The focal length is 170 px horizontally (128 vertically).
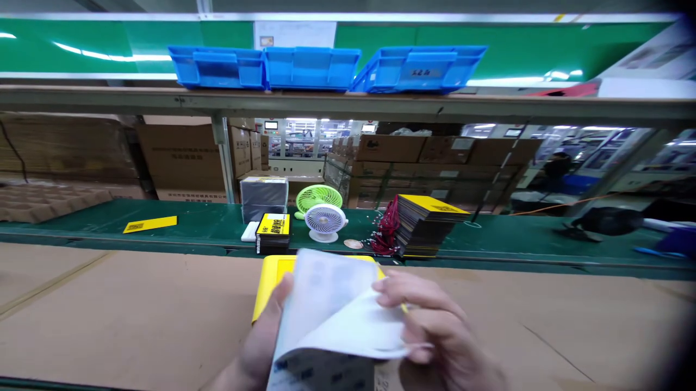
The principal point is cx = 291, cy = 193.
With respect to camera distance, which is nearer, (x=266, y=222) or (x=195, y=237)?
(x=266, y=222)

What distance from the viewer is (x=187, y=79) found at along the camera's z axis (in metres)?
0.456

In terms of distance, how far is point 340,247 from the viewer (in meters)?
0.639

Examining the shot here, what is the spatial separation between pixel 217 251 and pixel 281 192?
0.382 metres

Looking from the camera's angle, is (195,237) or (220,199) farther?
(220,199)

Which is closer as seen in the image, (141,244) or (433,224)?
(433,224)

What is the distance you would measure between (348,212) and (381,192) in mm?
322

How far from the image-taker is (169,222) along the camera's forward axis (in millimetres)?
822

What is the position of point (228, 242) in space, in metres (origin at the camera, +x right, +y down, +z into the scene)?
(-0.249, 0.255, 0.674)

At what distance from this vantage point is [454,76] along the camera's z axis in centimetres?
42.1

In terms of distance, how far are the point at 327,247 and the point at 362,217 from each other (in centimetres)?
37.0

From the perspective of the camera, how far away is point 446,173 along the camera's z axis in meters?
1.034

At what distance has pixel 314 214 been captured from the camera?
639 mm

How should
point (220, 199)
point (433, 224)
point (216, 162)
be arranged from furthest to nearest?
1. point (220, 199)
2. point (216, 162)
3. point (433, 224)

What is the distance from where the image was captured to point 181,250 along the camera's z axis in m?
0.619

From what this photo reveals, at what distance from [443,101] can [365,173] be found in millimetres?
561

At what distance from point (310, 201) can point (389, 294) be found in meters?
0.691

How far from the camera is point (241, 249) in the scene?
638 millimetres

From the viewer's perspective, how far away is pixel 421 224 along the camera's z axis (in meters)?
0.524

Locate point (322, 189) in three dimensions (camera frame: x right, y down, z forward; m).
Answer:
(0.143, -0.025, 0.805)

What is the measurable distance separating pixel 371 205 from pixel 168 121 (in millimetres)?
1382

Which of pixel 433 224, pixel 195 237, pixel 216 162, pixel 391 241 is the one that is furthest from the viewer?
pixel 216 162

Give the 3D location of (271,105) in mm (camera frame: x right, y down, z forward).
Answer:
(-66, -384, 563)
